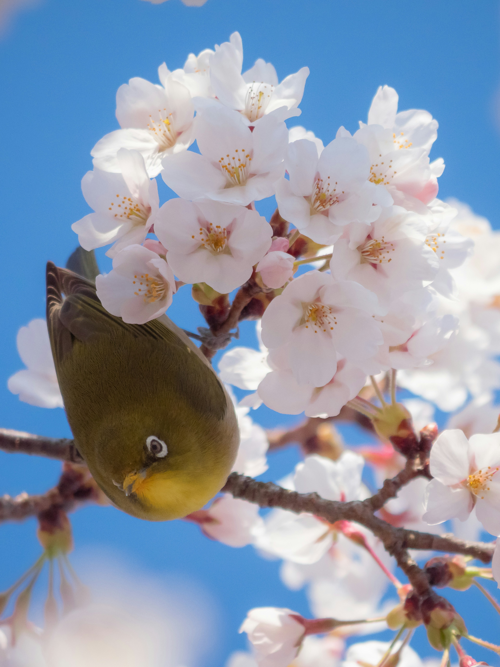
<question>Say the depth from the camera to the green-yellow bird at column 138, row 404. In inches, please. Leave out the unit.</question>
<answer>10.2</answer>
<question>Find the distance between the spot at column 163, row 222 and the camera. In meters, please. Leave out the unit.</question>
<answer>0.213</answer>
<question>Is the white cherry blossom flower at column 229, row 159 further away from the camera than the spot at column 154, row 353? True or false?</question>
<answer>False</answer>
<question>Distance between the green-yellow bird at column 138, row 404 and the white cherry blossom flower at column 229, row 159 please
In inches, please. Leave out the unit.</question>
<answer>3.3</answer>
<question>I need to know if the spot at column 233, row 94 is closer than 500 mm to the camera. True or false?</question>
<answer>True</answer>
